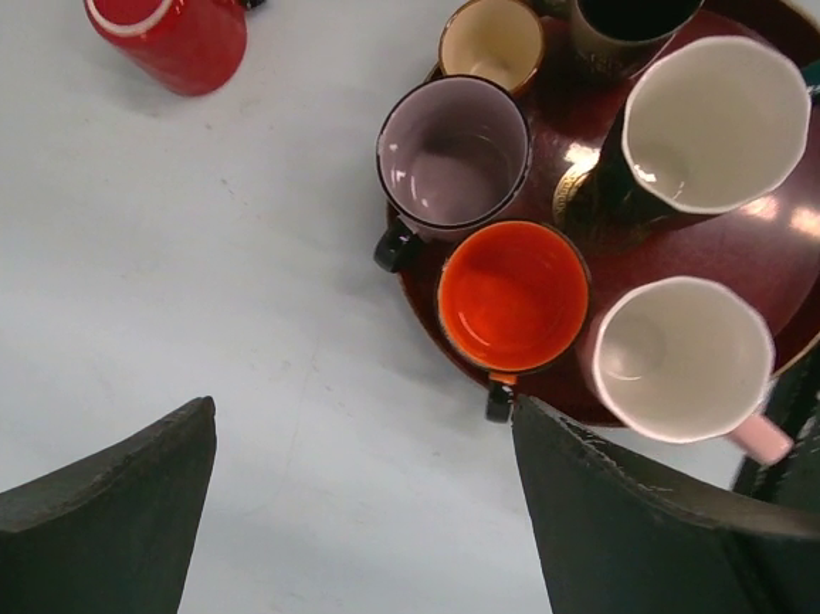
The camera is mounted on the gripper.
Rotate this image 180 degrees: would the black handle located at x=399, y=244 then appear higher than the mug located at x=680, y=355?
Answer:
no
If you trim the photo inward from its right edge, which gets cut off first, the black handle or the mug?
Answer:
the mug
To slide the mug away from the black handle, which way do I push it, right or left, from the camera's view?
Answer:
right
